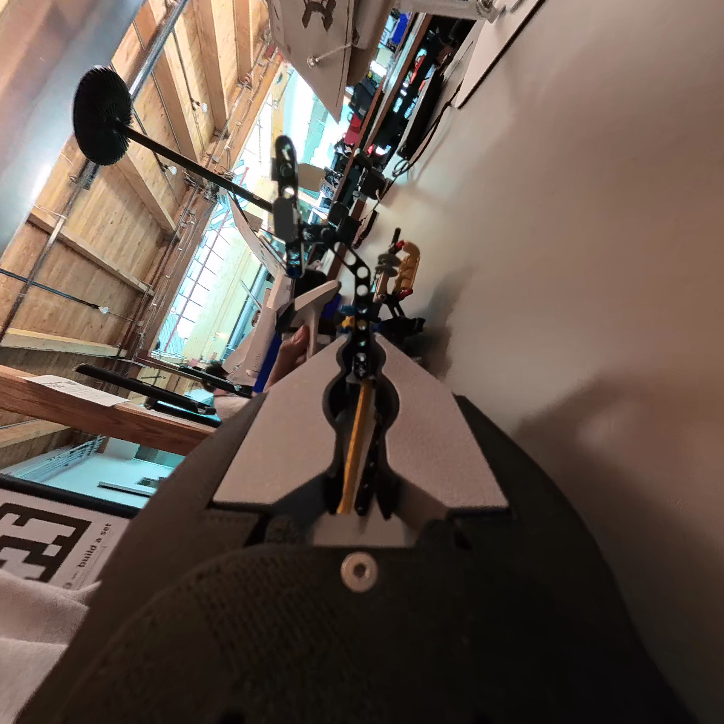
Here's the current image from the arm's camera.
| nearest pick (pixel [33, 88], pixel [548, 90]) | Pixel [548, 90] |
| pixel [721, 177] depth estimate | 0.09 meters |
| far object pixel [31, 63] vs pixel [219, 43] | Pixel [219, 43] |
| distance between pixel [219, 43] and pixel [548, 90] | 6.85 meters |
